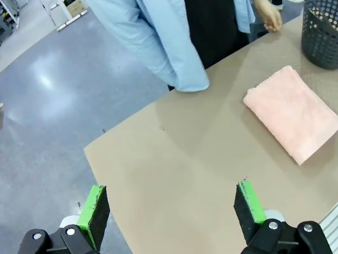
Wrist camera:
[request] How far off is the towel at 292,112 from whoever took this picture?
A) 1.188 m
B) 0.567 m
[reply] B
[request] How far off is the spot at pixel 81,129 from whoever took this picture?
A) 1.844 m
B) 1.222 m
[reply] A
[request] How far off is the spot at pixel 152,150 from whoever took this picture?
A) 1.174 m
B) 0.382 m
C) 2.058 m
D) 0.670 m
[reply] D
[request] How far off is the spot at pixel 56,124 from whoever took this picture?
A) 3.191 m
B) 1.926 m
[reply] B
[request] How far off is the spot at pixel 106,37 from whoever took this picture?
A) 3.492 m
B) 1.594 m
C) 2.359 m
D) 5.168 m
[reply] C
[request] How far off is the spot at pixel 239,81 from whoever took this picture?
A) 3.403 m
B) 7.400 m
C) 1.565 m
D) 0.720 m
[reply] D
